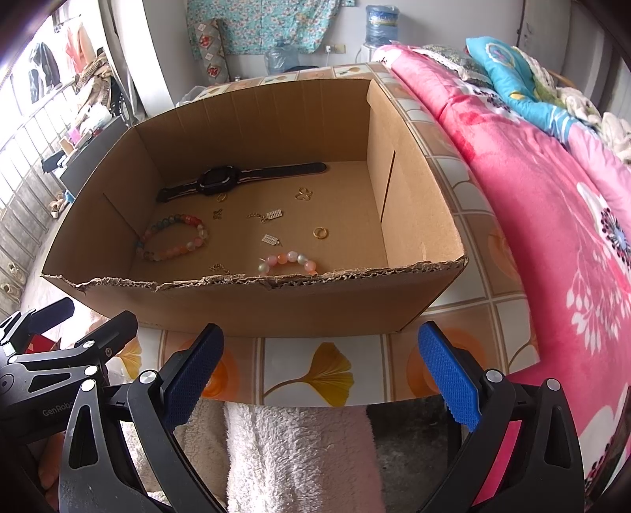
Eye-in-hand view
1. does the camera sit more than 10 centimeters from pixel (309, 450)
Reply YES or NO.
YES.
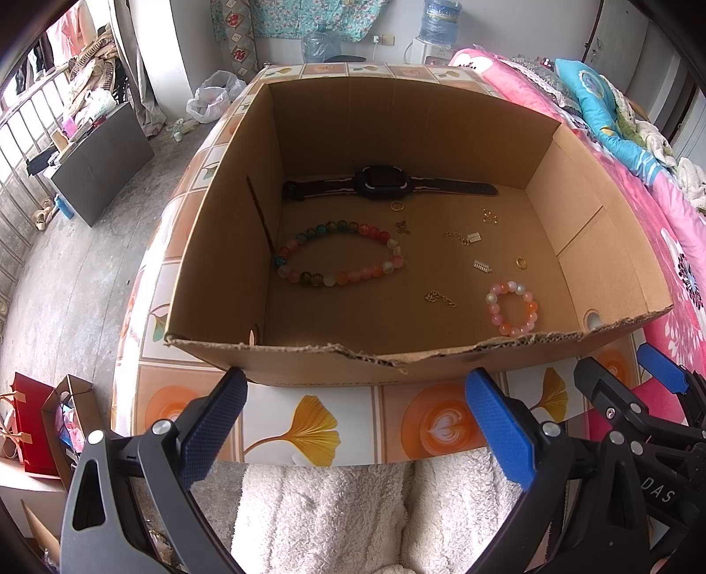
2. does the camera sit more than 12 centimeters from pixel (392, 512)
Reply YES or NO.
YES.
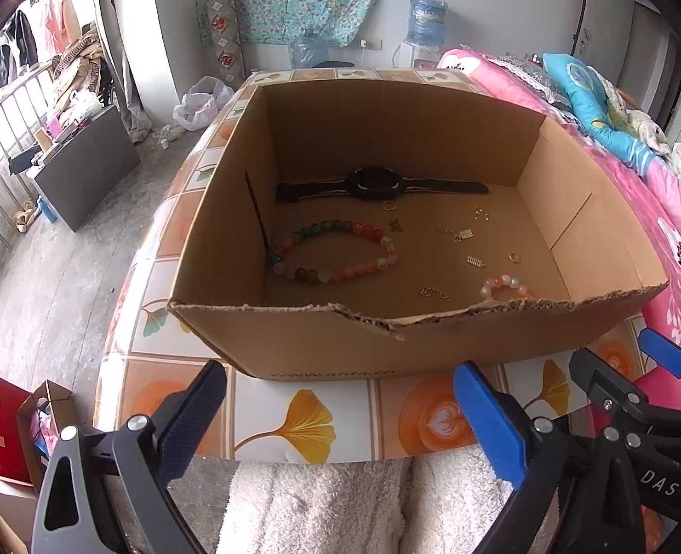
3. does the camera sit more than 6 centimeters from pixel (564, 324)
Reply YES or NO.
YES.
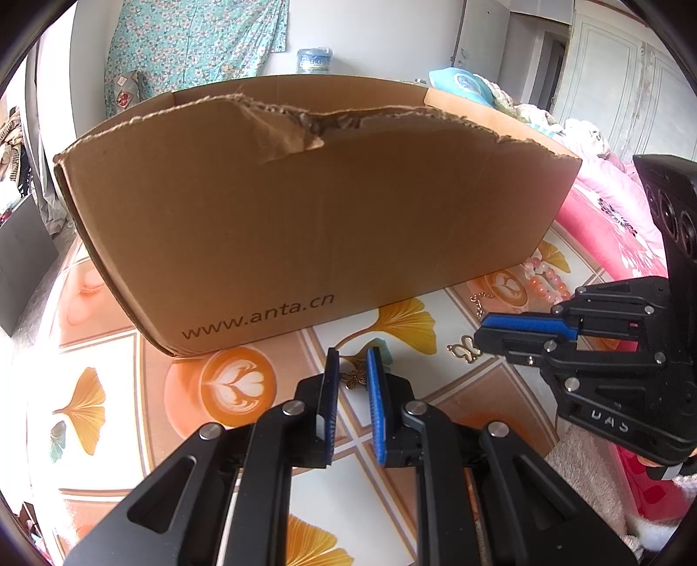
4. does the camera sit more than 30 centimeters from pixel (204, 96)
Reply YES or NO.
NO.
